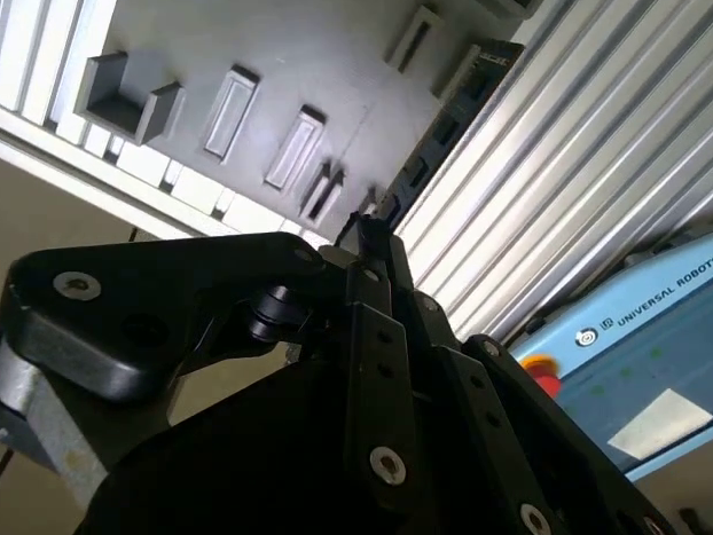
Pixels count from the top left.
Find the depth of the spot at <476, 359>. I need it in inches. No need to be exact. About 4 inches
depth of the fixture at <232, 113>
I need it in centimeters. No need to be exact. About 28 centimeters
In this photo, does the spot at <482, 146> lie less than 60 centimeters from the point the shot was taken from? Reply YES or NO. YES
